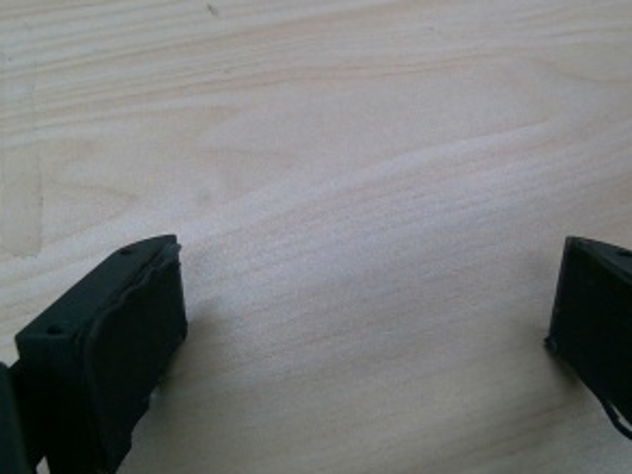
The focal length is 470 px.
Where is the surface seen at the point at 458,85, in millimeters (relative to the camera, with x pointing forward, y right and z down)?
(166, 51, -54)

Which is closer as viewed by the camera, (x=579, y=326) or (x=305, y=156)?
(x=579, y=326)

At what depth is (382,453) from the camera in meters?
0.108

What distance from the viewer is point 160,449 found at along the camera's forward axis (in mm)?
110

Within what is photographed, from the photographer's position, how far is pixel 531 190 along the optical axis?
144 millimetres

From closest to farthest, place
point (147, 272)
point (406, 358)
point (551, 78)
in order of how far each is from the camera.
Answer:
point (147, 272) < point (406, 358) < point (551, 78)

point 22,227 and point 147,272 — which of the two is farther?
point 22,227

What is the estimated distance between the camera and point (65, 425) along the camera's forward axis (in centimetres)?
6.6

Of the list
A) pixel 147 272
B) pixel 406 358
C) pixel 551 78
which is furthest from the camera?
pixel 551 78

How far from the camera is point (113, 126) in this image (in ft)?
0.515

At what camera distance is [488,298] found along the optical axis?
0.412 ft

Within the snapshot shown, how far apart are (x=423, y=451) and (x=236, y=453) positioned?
44 mm

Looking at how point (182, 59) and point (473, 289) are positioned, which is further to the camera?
point (182, 59)

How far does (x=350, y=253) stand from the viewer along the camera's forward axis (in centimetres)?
13.3

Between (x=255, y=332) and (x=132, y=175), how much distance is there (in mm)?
65

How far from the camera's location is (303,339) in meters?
0.122

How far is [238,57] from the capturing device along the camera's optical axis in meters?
0.172

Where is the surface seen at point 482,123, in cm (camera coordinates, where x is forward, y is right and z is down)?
(15.7, 5.6, -3.8)

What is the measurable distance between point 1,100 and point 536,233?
0.181 m

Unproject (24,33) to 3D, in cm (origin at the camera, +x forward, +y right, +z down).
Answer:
(17.9, -10.9, -7.7)

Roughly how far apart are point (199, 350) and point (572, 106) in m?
0.147

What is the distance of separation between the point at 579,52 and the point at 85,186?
0.596 ft
